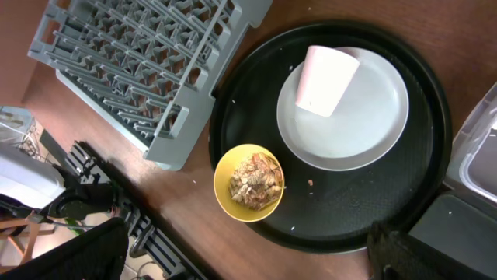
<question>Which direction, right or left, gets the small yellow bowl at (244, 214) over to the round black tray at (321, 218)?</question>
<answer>right</answer>
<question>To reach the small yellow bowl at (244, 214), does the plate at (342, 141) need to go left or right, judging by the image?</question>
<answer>left</answer>
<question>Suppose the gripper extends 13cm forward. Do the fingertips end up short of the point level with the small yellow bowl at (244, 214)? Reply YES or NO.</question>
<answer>YES</answer>
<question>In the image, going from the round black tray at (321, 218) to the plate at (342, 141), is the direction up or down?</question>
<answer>up</answer>
